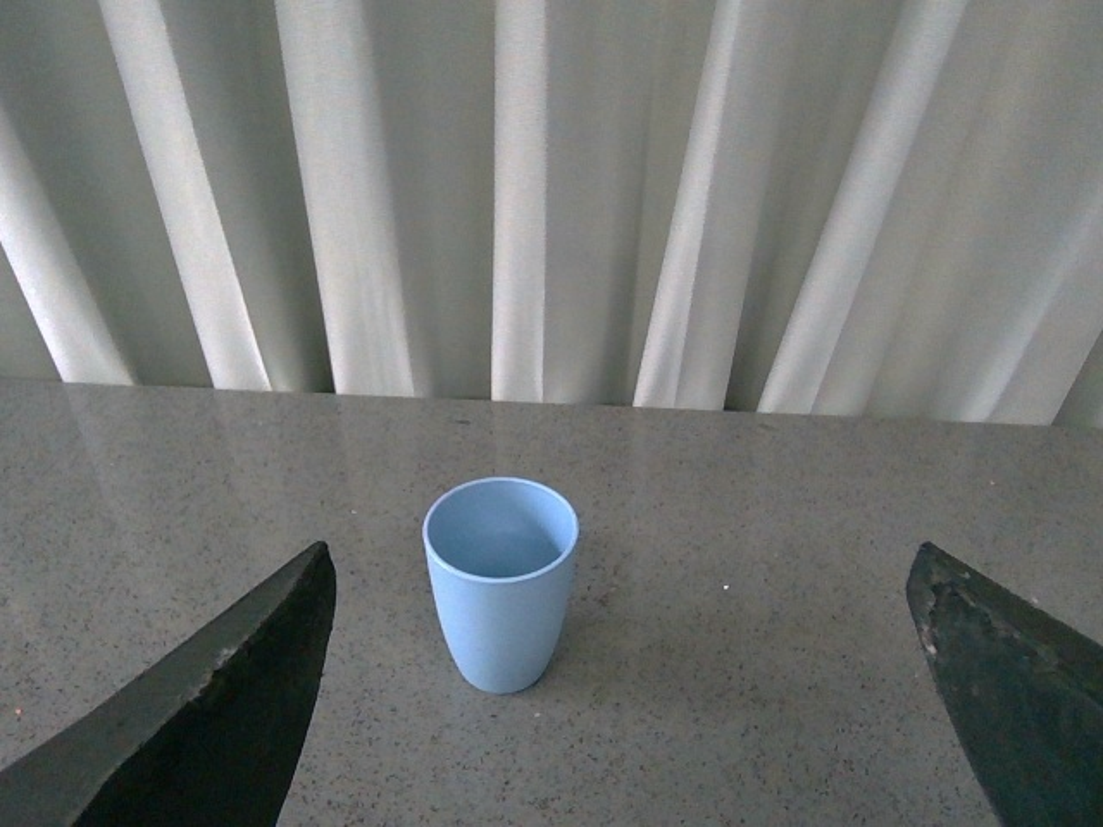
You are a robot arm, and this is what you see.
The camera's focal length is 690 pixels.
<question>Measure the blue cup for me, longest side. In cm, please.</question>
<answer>11.6</answer>
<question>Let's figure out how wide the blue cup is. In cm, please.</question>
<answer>7.0</answer>
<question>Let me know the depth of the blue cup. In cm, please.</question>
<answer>30.9</answer>
